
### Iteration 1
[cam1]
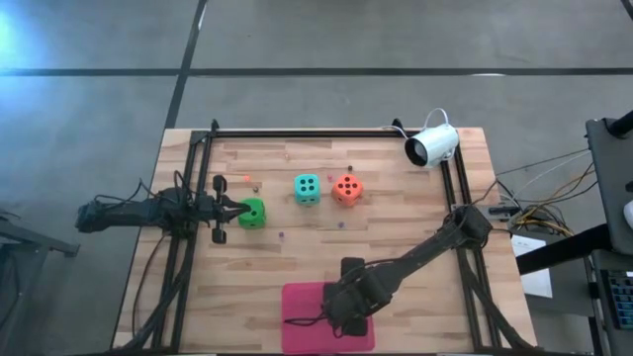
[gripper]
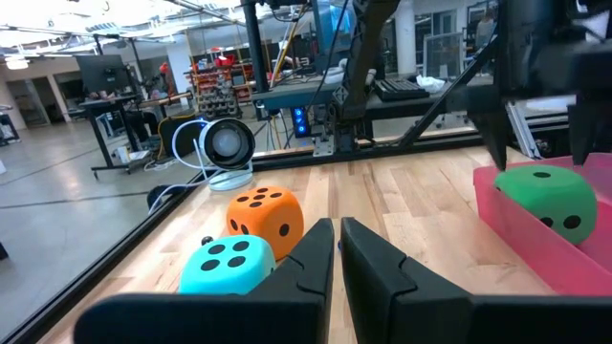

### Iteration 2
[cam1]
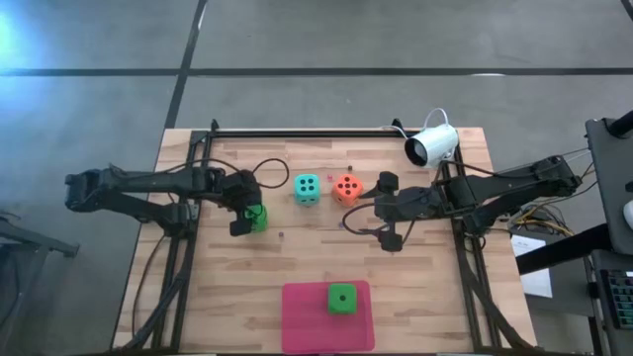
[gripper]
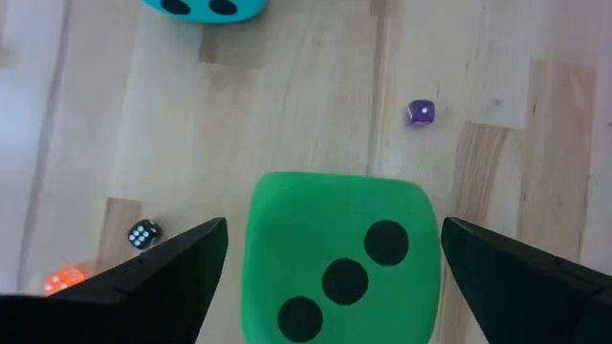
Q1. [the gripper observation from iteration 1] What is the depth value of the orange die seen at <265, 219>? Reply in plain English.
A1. I'd estimate 0.386 m.


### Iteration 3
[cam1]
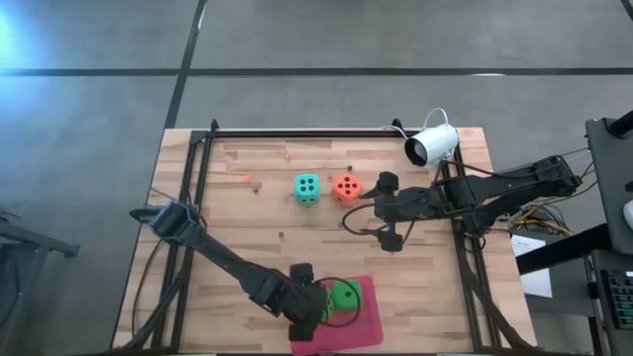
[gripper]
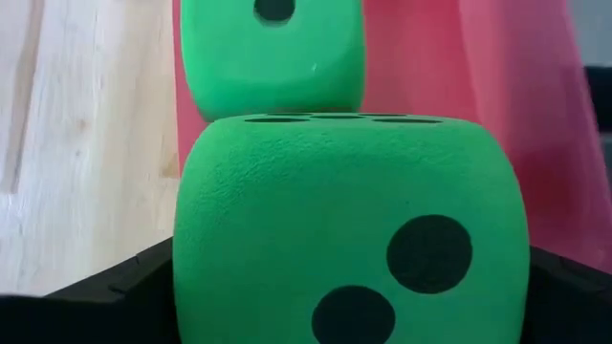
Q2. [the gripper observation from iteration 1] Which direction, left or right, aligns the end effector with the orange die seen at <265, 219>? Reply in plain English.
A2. Left, no doubt.

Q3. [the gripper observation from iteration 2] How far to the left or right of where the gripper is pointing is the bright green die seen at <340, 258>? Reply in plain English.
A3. Just about 0.002 m to the right.

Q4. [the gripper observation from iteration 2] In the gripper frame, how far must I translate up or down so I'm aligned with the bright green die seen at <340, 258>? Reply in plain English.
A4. A correction of 0.012 m down.

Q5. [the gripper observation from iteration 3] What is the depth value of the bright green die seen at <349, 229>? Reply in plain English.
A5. It's 0.060 m away.

